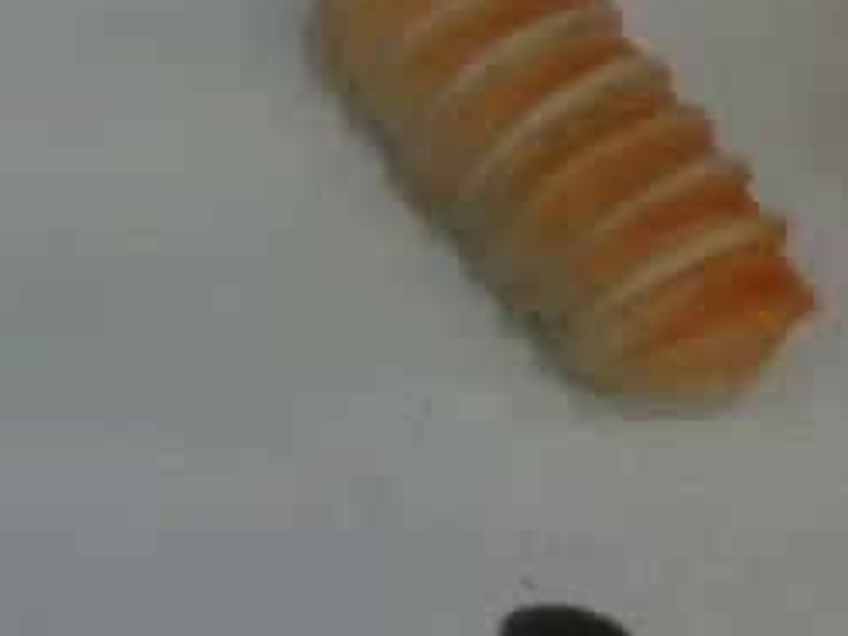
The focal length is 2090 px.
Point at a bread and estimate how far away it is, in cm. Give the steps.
Position in the image: (541, 138)
Edges: (451, 235), (655, 63)
Span in the image = √((655 - 451)² + (235 - 63)²) = 267 px
Real span ≈ 6.1 cm
Distance from the camera = focal length · real span / span in the image = 2090 · 6.1 / 267 = 47.7 cm
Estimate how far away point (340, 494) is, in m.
0.479
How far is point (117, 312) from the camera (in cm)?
49.7
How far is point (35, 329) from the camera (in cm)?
49.4
